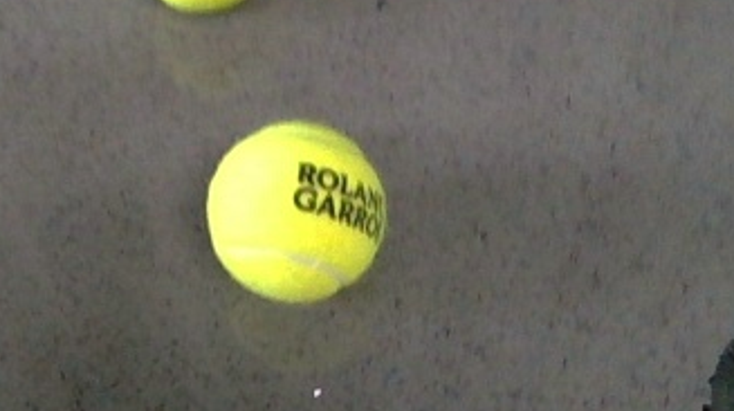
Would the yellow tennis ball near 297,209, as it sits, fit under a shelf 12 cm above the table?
yes
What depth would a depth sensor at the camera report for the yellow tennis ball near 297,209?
approximately 31.9 cm
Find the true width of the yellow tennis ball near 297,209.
approximately 6.6 cm
